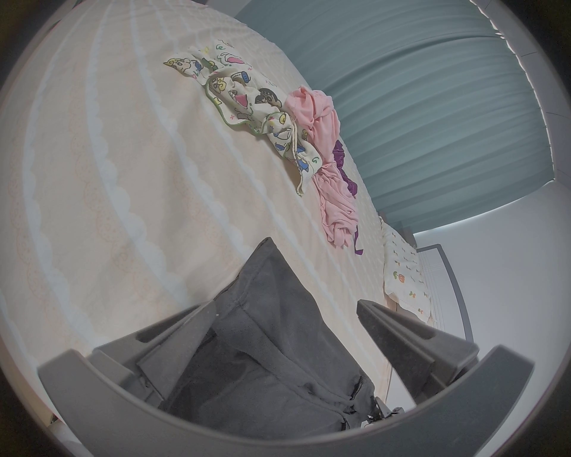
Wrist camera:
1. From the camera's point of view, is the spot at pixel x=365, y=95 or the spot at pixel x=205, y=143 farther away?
the spot at pixel x=365, y=95
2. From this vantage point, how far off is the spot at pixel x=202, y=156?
15.5cm
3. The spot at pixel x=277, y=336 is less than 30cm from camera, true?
yes
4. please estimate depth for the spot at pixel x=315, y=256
26.9cm
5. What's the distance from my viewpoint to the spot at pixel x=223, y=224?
15.6cm
